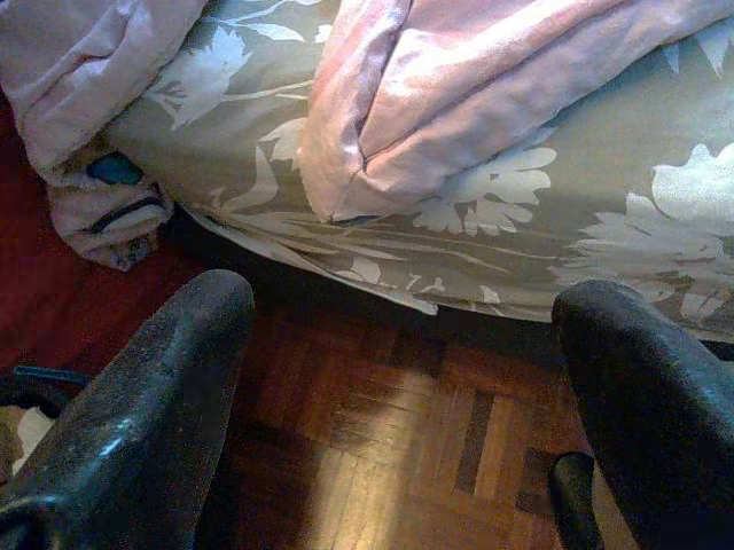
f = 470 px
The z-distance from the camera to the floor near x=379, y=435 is 25 inches.
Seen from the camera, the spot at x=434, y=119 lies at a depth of 9 inches.
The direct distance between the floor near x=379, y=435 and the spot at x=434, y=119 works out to 19 inches.
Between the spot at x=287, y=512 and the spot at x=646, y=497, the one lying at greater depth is the spot at x=287, y=512.
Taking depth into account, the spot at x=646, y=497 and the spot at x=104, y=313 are 24 inches apart.
